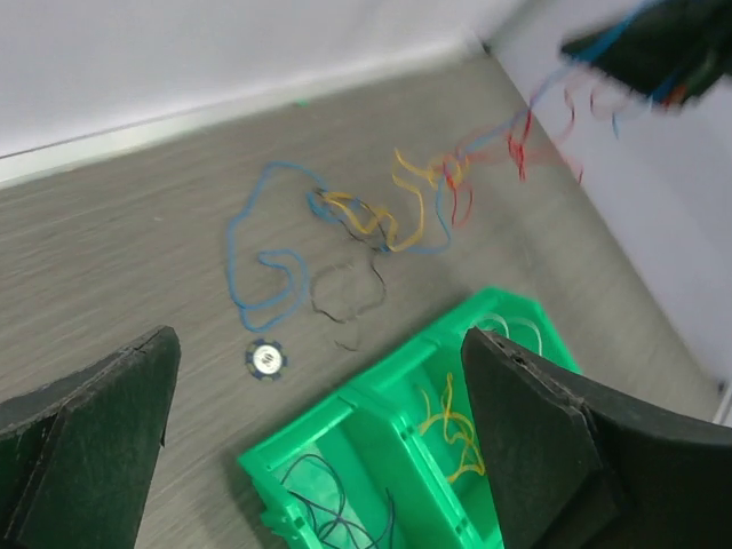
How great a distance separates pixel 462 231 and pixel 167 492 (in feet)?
1.526

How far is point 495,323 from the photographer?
58.3cm

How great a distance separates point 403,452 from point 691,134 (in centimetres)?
68.5

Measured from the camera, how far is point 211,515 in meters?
0.390

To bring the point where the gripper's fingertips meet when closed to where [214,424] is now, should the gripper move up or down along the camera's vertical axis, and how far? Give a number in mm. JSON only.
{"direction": "down", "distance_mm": 111}

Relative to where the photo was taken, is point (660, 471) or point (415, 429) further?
point (415, 429)

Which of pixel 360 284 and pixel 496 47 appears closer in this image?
pixel 360 284

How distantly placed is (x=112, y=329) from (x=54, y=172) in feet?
0.504

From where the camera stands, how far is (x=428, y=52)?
30.60 inches

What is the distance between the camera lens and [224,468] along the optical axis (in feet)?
1.340

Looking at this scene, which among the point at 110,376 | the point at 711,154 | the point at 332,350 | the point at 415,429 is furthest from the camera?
the point at 711,154

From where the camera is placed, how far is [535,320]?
56.3cm

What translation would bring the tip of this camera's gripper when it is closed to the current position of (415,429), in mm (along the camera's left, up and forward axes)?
(-54, -114, 276)

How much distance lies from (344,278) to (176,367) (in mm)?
402

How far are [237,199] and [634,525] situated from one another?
481 millimetres

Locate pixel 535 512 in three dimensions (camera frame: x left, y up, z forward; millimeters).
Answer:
(-34, -48, 101)

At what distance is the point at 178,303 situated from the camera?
0.436 m

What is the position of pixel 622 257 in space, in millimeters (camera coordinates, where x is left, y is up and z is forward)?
(-431, 28, 854)

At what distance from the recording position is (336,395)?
44.9 centimetres

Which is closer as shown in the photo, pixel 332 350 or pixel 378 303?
pixel 332 350

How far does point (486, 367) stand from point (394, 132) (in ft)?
1.903

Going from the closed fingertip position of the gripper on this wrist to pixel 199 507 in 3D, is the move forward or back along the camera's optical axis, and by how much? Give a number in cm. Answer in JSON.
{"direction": "forward", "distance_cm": 23.9}

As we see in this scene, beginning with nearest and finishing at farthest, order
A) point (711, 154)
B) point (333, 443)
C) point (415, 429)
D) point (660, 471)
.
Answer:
point (660, 471), point (415, 429), point (333, 443), point (711, 154)

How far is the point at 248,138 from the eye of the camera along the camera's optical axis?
1.776 ft

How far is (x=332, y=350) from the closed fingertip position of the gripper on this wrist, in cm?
35.9

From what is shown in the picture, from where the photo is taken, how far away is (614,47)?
0.385 m

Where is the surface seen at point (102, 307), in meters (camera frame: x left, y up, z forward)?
(0.222, -0.027, 0.402)
